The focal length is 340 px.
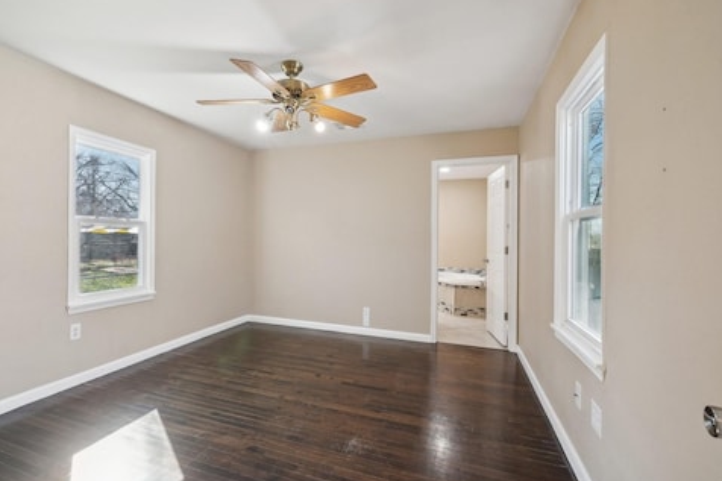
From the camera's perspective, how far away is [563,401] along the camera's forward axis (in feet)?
7.07

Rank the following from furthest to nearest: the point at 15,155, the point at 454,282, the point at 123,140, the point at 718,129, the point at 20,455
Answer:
the point at 454,282 > the point at 123,140 > the point at 15,155 > the point at 20,455 > the point at 718,129

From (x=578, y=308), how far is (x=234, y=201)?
13.0 feet

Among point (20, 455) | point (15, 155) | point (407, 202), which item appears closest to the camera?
point (20, 455)

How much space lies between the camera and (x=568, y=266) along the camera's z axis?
2.27 metres

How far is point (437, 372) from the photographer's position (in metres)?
3.22

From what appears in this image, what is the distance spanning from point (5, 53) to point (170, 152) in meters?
1.45

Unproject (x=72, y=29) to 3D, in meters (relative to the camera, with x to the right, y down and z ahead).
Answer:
(-1.80, -1.30, 1.98)

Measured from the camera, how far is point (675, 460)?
106 centimetres

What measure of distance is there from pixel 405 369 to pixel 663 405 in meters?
2.32

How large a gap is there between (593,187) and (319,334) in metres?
3.34

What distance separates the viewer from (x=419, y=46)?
2.27 meters

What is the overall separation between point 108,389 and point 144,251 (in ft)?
4.30

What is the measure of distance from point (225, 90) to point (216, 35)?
0.80 m

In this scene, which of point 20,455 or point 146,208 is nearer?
point 20,455

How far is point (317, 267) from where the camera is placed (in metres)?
4.58

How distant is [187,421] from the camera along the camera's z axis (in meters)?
2.23

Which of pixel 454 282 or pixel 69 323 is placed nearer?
pixel 69 323

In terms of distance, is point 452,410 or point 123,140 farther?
point 123,140

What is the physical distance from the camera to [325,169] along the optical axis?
4.52m

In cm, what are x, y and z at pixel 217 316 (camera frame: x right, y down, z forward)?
(-187, 97, 425)

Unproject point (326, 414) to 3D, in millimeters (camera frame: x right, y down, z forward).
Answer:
(-255, 1225, 2375)

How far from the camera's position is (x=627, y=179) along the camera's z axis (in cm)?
137
